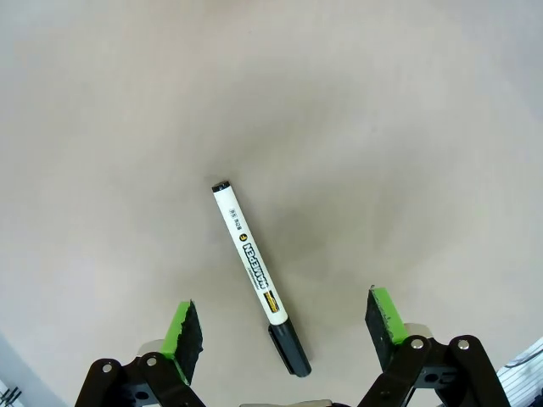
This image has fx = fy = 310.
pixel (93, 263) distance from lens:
18.3 cm
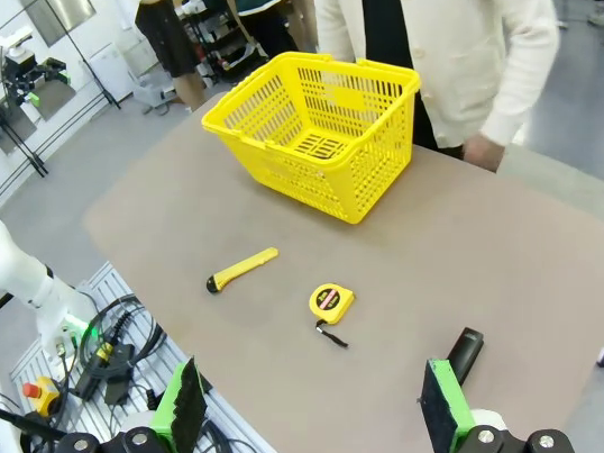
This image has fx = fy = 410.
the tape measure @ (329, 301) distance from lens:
61.9 cm
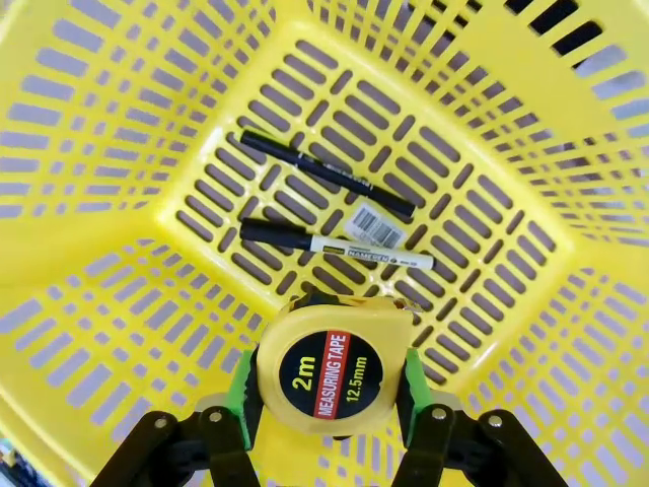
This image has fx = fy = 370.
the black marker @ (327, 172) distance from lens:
24.1 cm
